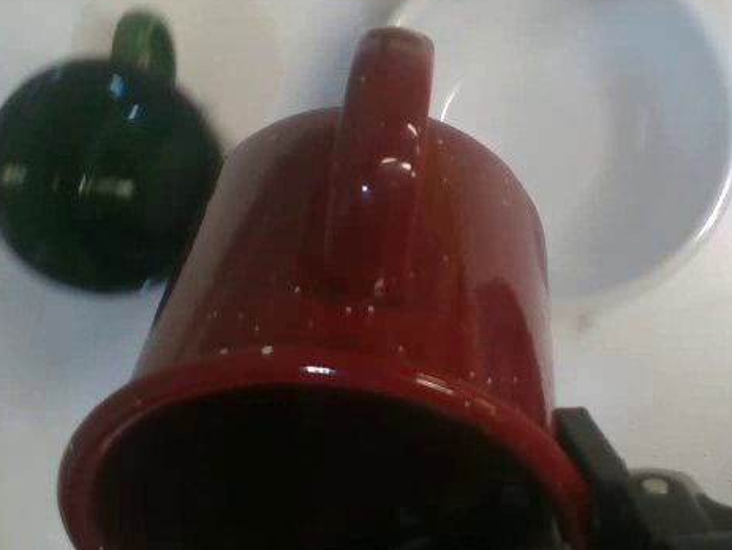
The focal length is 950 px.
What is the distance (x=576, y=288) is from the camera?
402mm

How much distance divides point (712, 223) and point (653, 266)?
27 mm

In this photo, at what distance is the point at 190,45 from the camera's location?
40.2cm

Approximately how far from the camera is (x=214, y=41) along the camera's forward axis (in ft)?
1.319

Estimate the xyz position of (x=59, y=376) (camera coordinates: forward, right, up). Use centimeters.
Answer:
(41.9, -13.4, -4.5)

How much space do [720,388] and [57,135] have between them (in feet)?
0.935

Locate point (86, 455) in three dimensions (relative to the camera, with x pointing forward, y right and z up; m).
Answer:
(0.150, -0.044, -0.028)

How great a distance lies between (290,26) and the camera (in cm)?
40.2

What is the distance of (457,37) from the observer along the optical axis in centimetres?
37.4

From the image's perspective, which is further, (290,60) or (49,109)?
(290,60)

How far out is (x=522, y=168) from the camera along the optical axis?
39.3 centimetres

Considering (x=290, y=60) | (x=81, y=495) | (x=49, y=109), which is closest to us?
(x=81, y=495)

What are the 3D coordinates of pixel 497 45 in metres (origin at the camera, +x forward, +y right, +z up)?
(0.384, 0.052, 0.092)

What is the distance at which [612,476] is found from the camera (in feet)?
0.484

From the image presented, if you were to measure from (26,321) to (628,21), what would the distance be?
27.8 centimetres

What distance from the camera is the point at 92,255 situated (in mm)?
353

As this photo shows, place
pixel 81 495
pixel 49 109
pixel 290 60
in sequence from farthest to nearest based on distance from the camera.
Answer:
pixel 290 60 → pixel 49 109 → pixel 81 495

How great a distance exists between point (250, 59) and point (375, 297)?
0.279 meters

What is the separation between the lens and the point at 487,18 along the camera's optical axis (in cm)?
37.7

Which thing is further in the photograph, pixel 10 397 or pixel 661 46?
pixel 10 397

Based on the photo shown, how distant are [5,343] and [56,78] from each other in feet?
0.434

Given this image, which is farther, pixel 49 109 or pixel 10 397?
pixel 10 397

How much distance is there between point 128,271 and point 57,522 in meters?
0.140
